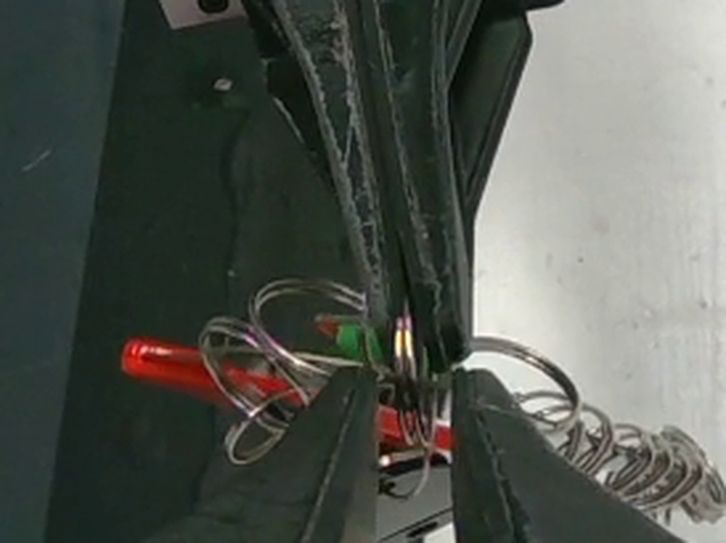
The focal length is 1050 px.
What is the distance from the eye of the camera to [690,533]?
1.239 feet

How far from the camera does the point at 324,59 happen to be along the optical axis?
0.14m

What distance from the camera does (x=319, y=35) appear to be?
140 mm

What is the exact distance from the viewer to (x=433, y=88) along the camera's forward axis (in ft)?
0.46

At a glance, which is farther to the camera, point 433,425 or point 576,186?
point 576,186

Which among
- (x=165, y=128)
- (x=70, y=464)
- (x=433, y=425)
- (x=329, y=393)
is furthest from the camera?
(x=165, y=128)

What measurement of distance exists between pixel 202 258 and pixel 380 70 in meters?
0.33

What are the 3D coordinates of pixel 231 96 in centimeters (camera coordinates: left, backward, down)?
(5.9, -48.0, -8.0)

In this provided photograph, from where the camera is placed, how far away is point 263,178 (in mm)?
465

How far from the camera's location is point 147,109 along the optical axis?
0.49 m

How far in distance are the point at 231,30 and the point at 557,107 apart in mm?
158

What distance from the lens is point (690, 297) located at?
1.326ft

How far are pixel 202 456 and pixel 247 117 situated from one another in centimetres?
15.2

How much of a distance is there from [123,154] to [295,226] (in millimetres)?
93

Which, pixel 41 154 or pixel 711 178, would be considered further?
pixel 41 154

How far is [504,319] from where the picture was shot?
42.0cm

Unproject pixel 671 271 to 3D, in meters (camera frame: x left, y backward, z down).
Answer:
(-0.123, -0.409, 0.000)

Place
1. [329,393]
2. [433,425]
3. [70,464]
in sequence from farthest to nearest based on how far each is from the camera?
[70,464] → [433,425] → [329,393]

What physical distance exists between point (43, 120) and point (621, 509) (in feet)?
1.50

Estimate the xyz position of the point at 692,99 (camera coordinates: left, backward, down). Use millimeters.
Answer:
(-139, -430, -72)

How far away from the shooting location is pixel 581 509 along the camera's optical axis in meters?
0.09

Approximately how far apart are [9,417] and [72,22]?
19.5 centimetres

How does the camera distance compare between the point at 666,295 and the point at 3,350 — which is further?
the point at 3,350
